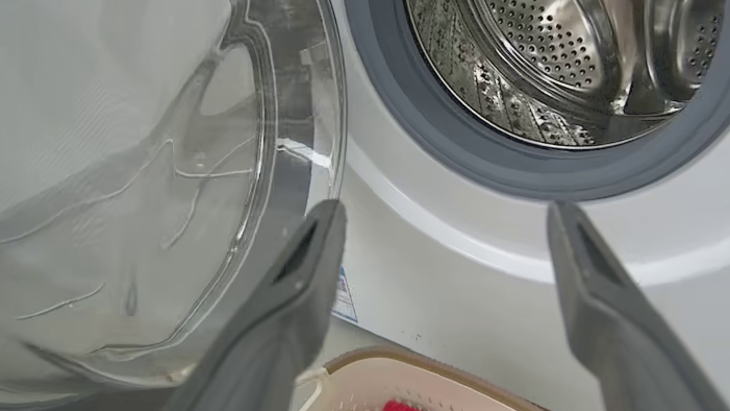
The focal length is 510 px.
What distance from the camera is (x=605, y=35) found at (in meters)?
0.697

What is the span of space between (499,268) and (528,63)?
1.390 ft

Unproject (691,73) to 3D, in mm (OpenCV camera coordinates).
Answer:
(451, -183, 651)

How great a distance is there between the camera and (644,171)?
0.378 m

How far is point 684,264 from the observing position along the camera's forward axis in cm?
38.7

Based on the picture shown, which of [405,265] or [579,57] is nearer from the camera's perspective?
[405,265]

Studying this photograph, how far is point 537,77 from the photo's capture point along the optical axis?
0.790m

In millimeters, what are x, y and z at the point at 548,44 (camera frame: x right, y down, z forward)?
(279, -248, 752)

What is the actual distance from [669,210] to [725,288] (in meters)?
0.074

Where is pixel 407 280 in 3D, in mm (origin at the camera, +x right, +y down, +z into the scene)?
(50, 88, 613)

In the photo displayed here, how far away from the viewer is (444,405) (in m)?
0.545

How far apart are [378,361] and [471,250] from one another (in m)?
0.156

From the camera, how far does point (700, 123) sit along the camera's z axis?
0.333 meters

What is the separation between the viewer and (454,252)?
53.4 centimetres

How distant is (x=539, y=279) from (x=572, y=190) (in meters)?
0.102

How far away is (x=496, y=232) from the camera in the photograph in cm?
50.6

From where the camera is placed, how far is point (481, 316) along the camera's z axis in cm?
56.5

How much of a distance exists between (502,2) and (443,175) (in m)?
0.400

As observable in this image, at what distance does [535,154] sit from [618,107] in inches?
14.77
